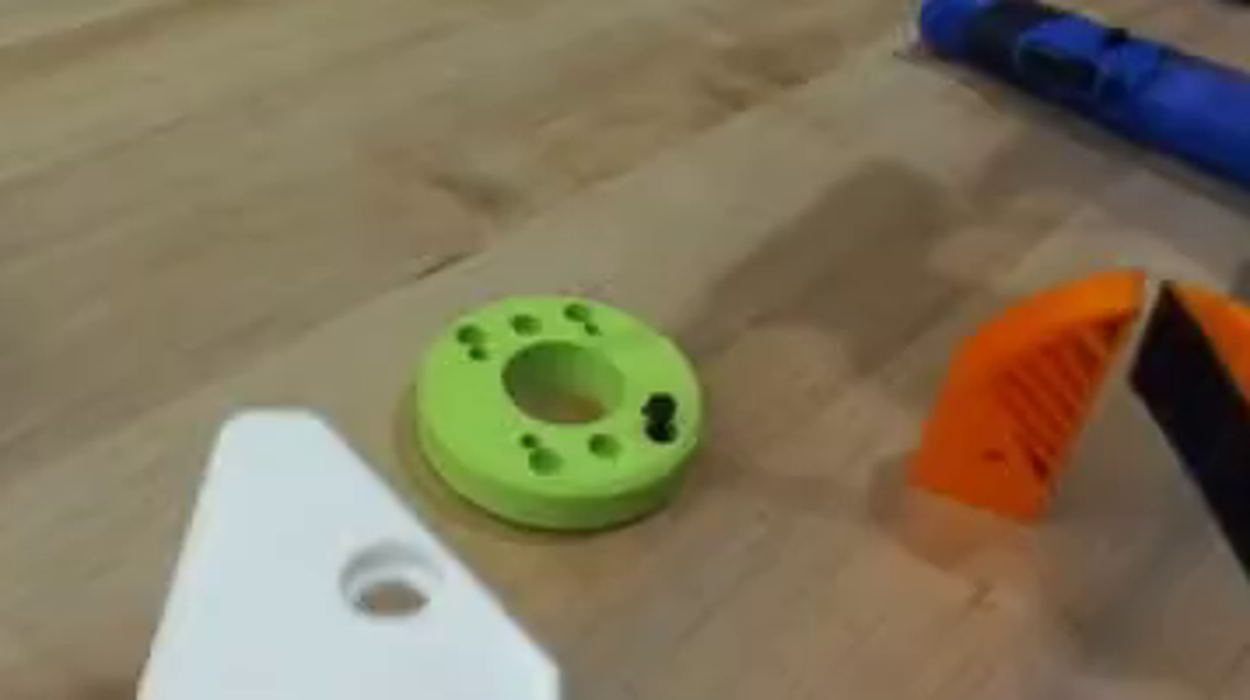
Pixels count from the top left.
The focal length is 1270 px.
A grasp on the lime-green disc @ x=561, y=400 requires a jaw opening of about 8.6 centimeters.
